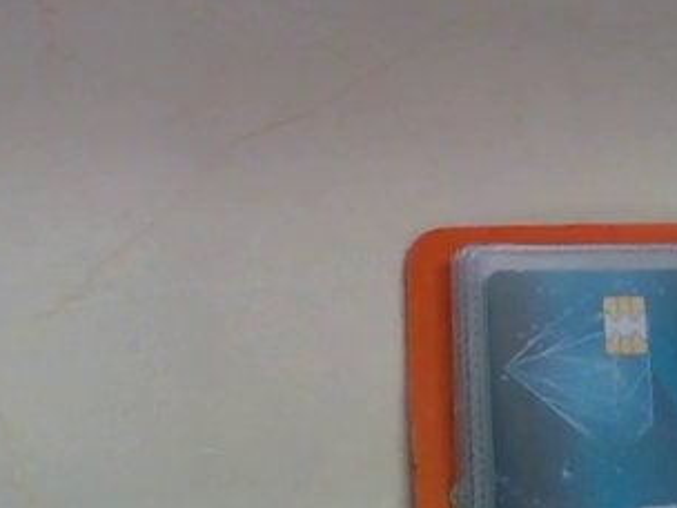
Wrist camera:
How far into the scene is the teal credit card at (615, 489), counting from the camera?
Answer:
16.6 centimeters.
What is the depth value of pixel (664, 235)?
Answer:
18.4 centimeters.
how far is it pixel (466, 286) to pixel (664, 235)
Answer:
4.4 centimeters.
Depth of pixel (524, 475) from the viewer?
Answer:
16.4 centimeters.
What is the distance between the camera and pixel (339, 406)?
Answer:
16.6 centimeters.
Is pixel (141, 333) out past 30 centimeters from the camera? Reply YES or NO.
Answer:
NO.
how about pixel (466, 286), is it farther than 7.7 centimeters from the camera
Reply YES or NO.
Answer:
YES.
